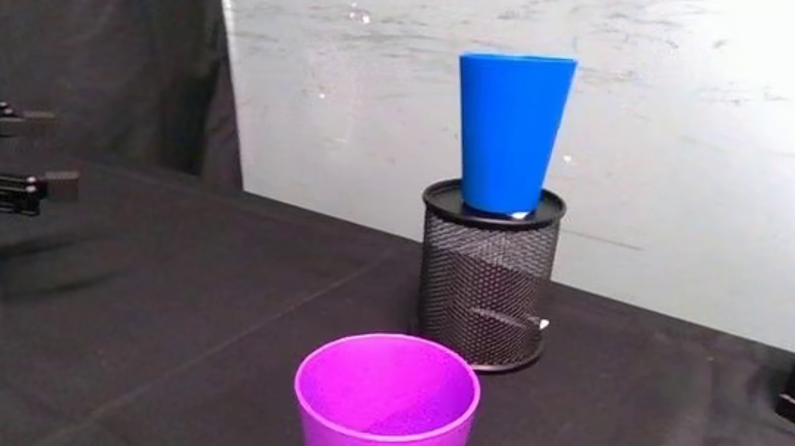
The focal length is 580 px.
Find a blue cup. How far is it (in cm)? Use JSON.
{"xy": [513, 124], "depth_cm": 30.1}
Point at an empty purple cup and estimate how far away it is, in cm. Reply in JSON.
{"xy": [387, 412], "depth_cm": 23.8}
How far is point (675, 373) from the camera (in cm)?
36.3
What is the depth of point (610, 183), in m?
0.686
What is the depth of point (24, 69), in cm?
77.9
